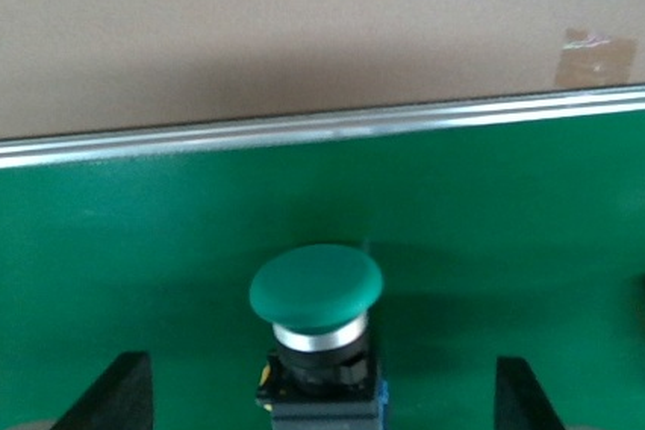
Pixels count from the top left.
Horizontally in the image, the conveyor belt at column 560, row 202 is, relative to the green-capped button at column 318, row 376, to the right.
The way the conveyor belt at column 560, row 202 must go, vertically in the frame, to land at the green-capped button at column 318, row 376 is down.
